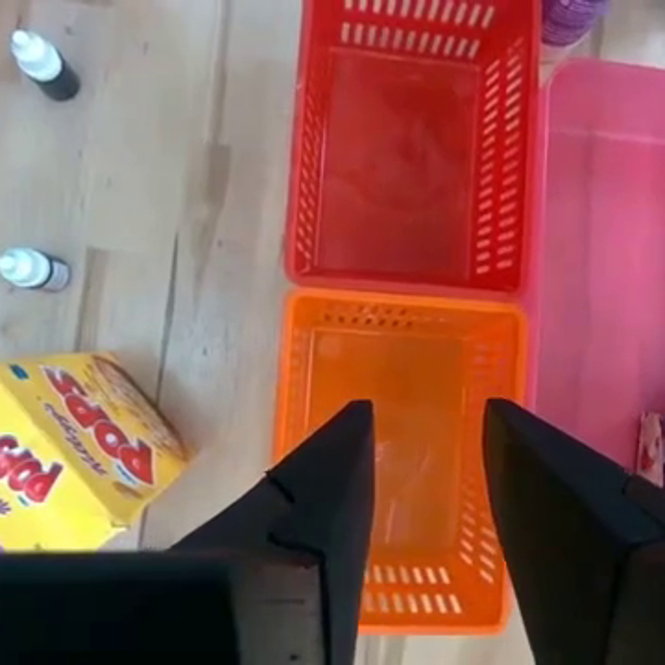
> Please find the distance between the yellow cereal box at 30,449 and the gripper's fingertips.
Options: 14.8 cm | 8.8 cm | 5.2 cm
14.8 cm
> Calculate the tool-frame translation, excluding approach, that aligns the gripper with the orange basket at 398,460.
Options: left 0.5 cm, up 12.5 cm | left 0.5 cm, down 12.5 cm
left 0.5 cm, down 12.5 cm
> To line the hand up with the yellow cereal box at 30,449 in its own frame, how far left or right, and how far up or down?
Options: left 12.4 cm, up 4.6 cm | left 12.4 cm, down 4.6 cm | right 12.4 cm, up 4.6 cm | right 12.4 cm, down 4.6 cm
left 12.4 cm, down 4.6 cm
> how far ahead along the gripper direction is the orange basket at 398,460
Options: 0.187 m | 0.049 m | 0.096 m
0.187 m
